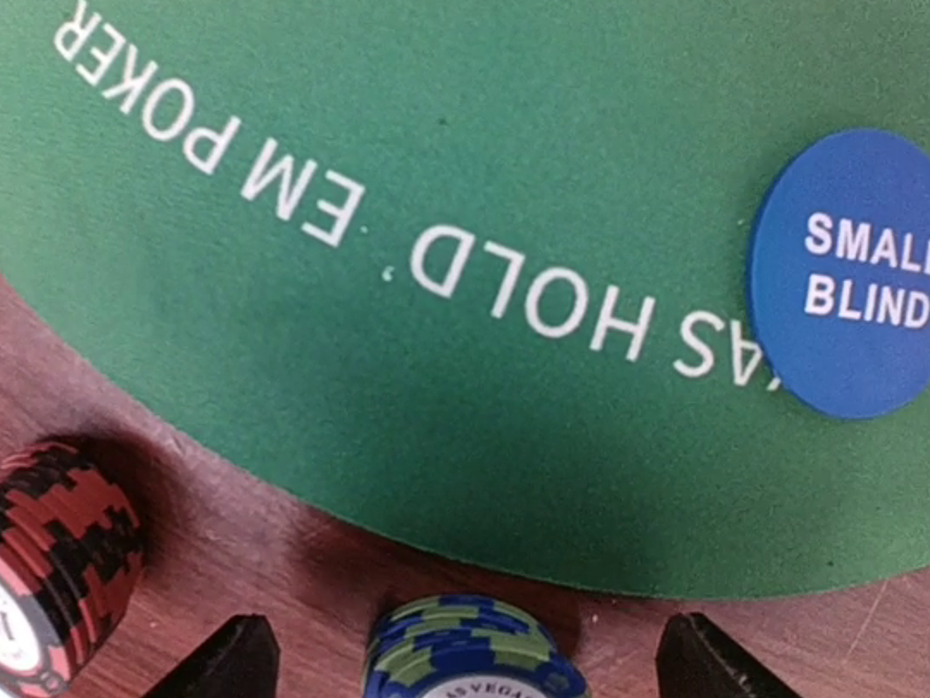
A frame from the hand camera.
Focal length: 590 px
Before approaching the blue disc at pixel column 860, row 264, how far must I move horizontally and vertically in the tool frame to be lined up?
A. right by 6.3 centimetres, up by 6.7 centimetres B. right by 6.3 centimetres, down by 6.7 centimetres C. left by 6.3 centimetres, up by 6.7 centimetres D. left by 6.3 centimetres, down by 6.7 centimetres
A. right by 6.3 centimetres, up by 6.7 centimetres
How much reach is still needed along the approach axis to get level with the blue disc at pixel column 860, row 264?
1.4 centimetres
